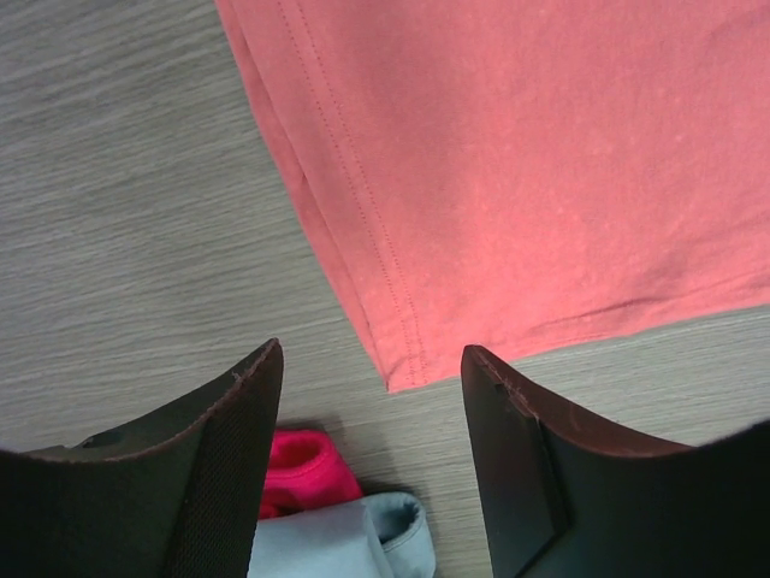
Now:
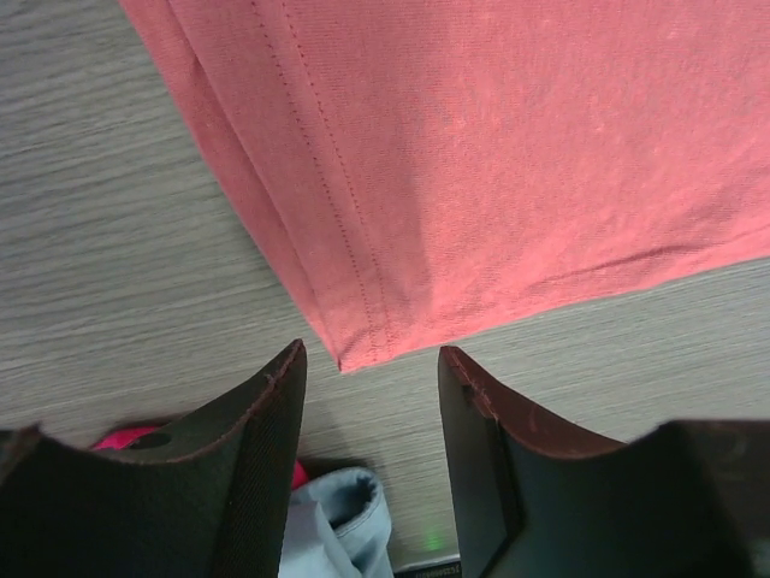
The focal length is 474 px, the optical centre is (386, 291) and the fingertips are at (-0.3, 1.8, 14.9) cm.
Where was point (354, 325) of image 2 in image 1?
[397, 352]
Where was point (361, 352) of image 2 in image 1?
[402, 375]
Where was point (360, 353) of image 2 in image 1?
[401, 376]
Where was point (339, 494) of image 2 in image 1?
[389, 516]
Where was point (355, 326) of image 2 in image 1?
[398, 354]
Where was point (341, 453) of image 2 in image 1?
[391, 478]
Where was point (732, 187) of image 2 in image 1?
[677, 252]
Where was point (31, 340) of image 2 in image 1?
[185, 352]
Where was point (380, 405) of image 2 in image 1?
[422, 431]
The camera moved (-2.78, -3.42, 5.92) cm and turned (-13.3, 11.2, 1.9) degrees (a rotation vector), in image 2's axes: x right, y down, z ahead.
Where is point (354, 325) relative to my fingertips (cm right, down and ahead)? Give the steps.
Match in image 1: (397, 352)
Lens distortion: small
Corrected for the turn = (397, 352) rotated by (13.3, -11.2, -1.9) degrees = (303, 242)
Shift in y = 242 - 325 = -83 px
Pixels from centre = 242 - 291 = -49 px
Depth = (focal length · move down - pixels from centre · move ahead) / shift = (474 · (-3.42) - (-49) · 5.92) / (-83) = (-1621.08 - (-290.08)) / (-83) = -1331 / (-83) = 16.0 cm
Right of the camera = (x - centre x) · depth / focal length = (354 - 386) · 16.0 / 474 = -1.1 cm
Down from the camera = (y - centre y) · depth / focal length = (325 - 291) · 16.0 / 474 = 1.1 cm
From the fingertips = (right, down, depth) - fingertips = (-1.1, 1.1, 16.0) - (-0.3, 1.8, 14.9) = (-0.8, -0.7, 1.1) cm
Between the fingers? maybe
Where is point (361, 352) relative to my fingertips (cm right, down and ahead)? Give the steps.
Match in image 1: (402, 375)
Lens distortion: small
Corrected for the turn = (402, 375) rotated by (13.3, -11.2, -1.9) degrees = (310, 265)
Shift in y = 265 - 352 = -87 px
Pixels from centre = 265 - 291 = -26 px
Depth = (focal length · move down - pixels from centre · move ahead) / shift = (474 · (-3.42) - (-26) · 5.92) / (-87) = (-1621.08 - (-153.92)) / (-87) = -1467.16 / (-87) = 16.9 cm
Right of the camera = (x - centre x) · depth / focal length = (361 - 386) · 16.9 / 474 = -0.9 cm
Down from the camera = (y - centre y) · depth / focal length = (352 - 291) · 16.9 / 474 = 2.2 cm
From the fingertips = (right, down, depth) - fingertips = (-0.9, 2.2, 16.9) - (-0.3, 1.8, 14.9) = (-0.6, 0.4, 2.0) cm
Between the fingers? maybe
